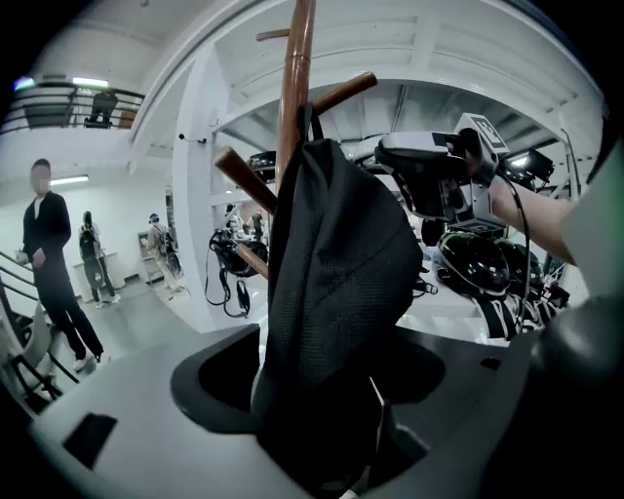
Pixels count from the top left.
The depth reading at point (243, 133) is 0.698m.
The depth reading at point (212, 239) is 0.634m.
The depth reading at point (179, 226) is 0.674m.
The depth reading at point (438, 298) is 0.450m.
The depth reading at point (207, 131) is 0.575m.
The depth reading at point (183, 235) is 0.673m.
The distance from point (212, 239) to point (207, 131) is 0.616m.
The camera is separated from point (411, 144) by 0.120m.
